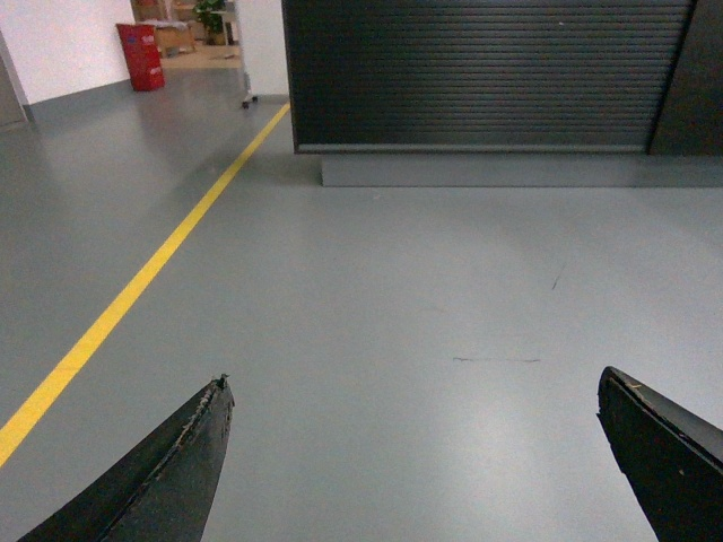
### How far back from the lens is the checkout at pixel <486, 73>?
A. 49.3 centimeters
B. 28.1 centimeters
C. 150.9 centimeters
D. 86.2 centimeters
C

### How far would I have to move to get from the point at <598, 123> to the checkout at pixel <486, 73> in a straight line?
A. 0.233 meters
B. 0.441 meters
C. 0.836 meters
B

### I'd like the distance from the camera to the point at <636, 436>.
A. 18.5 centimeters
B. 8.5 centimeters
B

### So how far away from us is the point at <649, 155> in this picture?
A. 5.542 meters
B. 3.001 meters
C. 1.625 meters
C

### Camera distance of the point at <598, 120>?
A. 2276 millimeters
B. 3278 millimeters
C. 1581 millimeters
C

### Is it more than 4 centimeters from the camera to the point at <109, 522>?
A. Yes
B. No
A

